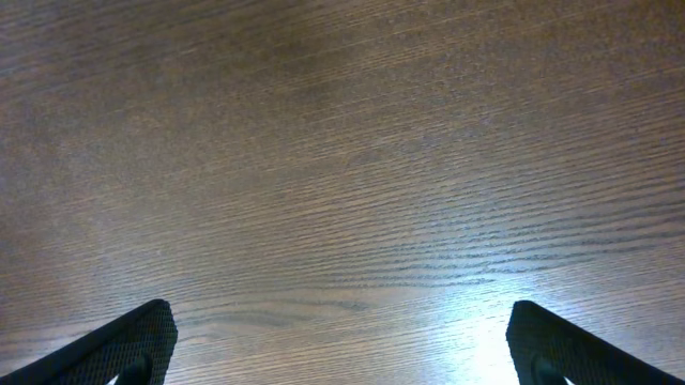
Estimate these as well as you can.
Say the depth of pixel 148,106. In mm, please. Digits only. 199
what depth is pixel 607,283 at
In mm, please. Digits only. 201
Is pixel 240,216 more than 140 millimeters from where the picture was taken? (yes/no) yes
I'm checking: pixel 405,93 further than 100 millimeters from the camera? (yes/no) yes
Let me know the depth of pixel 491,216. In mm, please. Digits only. 198
